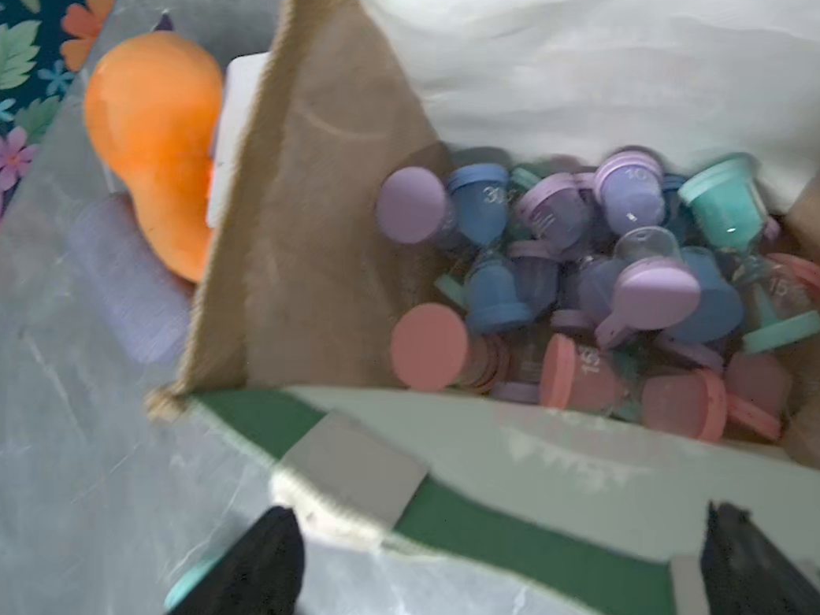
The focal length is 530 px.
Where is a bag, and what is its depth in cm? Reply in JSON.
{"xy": [784, 15], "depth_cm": 20.5}
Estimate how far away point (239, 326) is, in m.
0.185
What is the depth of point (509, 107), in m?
0.304
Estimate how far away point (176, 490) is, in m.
0.405
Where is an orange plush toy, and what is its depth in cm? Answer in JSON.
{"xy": [154, 83], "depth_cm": 40.3}
